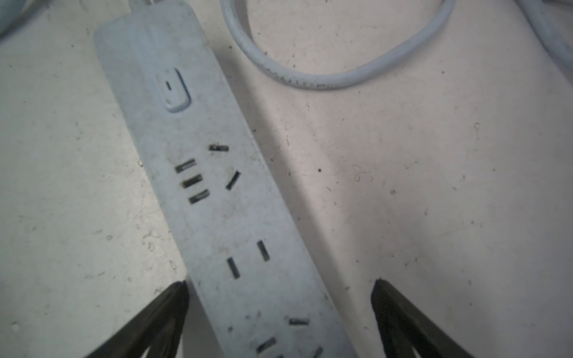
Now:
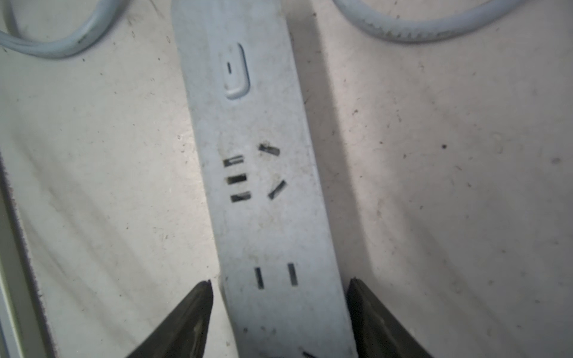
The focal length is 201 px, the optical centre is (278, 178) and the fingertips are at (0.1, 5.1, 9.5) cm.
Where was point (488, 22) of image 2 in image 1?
[352, 84]
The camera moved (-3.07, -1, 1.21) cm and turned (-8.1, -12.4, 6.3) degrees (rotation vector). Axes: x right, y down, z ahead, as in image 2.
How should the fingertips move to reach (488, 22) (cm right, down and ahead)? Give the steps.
Match in image 1: (352, 84)
Lens distortion: small
Corrected for the turn = (352, 84) rotated by (8.1, 12.4, -6.3) degrees = (401, 21)
Shift in x = 401 - 488 = -87 px
Pixels from centre = 401 - 278 = 123 px
Depth = (focal length * move right - pixels from centre * move ahead) / shift = (201 * (-3.07) - 123 * 1.21) / (-87) = (-617.07 - 148.83) / (-87) = -765.9 / (-87) = 8.8 cm
Right of the camera: about 9.2 cm
Down from the camera: about -6.4 cm
From the fingertips = (right, down, depth) - fingertips = (9.2, -6.4, 8.8) - (0.1, 5.1, 9.5) = (9.1, -11.5, -0.7) cm
Between the fingers? no
